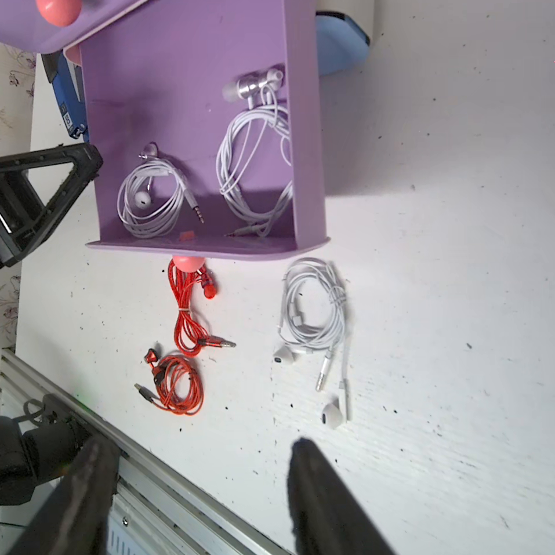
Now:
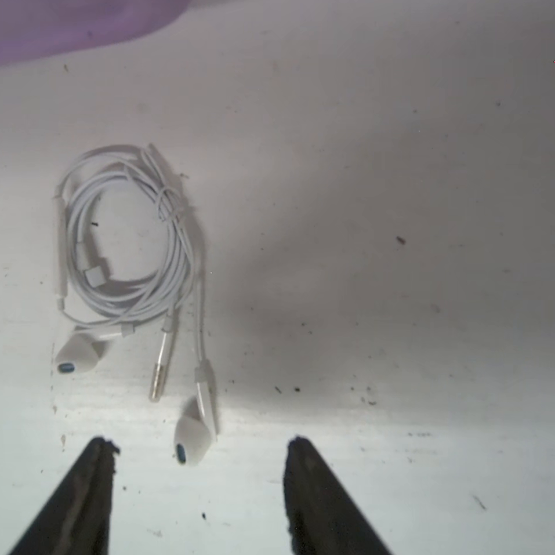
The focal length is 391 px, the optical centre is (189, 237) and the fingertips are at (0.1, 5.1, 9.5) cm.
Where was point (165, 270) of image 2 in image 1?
[330, 326]
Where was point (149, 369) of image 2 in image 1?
[317, 374]
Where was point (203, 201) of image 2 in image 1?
[356, 296]
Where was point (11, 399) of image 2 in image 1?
[253, 368]
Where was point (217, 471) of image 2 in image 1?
[345, 440]
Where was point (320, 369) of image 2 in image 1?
[410, 405]
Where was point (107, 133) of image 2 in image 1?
[311, 250]
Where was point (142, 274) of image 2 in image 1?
[318, 325]
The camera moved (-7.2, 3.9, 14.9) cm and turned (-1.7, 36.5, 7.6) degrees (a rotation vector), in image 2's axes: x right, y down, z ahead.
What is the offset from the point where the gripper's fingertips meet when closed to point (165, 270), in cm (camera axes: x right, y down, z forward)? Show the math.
Match in image 1: (330, 326)
Lens distortion: small
Corrected for the turn = (330, 326) rotated by (1.7, -36.5, -7.6) degrees = (82, 309)
Shift in x = 82 − 165 = -83 px
Pixels from centre = 82 − 189 = -107 px
Depth = (focal length × move right − pixels from centre × move ahead) ÷ shift = (391 × (-7.2) − (-107) × 14.9) ÷ (-83) = (-2815.2 − (-1594.3)) ÷ (-83) = -1220.9 ÷ (-83) = 14.7 cm
Right of the camera = (x − centre x) × depth ÷ focal length = (165 − 189) × 14.7 ÷ 391 = -0.9 cm
Down from the camera = (y − centre y) × depth ÷ focal length = (270 − 237) × 14.7 ÷ 391 = 1.2 cm
Offset = (right, down, depth) − fingertips = (-0.9, 1.2, 14.7) − (0.1, 5.1, 9.5) = (-1.0, -3.9, 5.2) cm
Is that point where the fingertips would close? no
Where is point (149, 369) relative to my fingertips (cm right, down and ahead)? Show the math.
Match in image 1: (317, 374)
Lens distortion: small
Corrected for the turn = (317, 374) rotated by (1.7, -36.5, -7.6) degrees = (76, 358)
Shift in x = 76 − 149 = -73 px
Pixels from centre = 76 − 189 = -113 px
Depth = (focal length × move right − pixels from centre × move ahead) ÷ shift = (391 × (-7.2) − (-113) × 14.9) ÷ (-73) = (-2815.2 − (-1683.7)) ÷ (-73) = -1131.5 ÷ (-73) = 15.5 cm
Right of the camera ≈ -1.6 cm
Down from the camera ≈ 4.9 cm
Offset = (right, down, depth) − fingertips = (-1.6, 4.9, 15.5) − (0.1, 5.1, 9.5) = (-1.7, -0.2, 6.0) cm
Is that point where the fingertips would close? no
